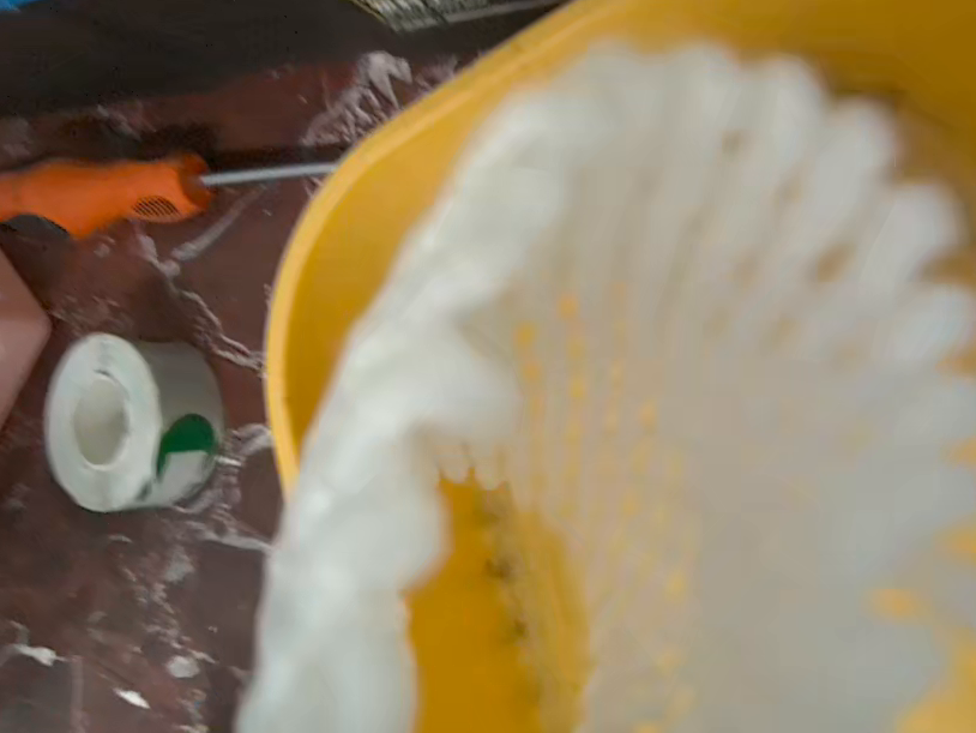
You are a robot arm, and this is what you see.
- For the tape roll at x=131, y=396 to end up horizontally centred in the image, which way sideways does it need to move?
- right
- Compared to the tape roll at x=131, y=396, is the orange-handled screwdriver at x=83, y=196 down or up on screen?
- up
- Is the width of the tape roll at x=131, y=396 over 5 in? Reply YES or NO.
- NO
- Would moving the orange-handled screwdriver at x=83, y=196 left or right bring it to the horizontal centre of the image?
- right
